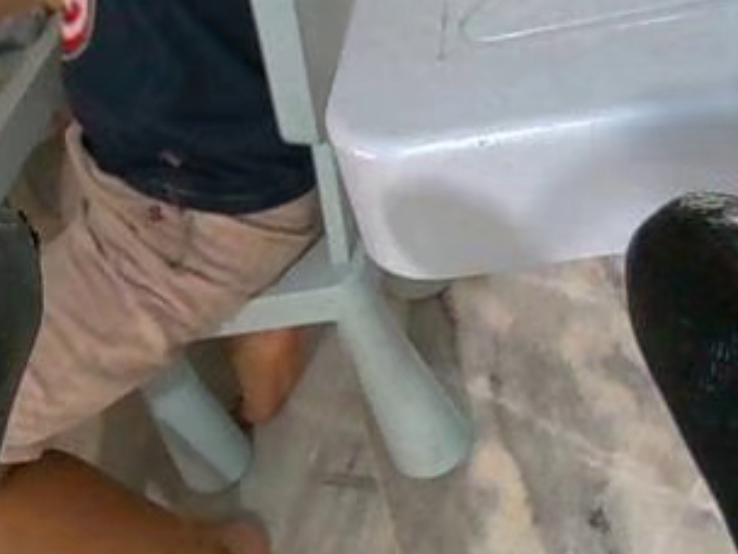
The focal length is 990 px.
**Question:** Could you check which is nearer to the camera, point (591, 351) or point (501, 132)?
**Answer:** point (501, 132)

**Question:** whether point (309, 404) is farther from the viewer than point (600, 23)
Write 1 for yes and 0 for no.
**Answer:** 1

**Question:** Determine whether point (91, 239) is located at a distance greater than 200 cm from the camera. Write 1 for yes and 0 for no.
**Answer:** 0

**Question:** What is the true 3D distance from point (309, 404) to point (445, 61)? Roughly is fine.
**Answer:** approximately 88 cm

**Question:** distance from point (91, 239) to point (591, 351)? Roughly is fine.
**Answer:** approximately 51 cm

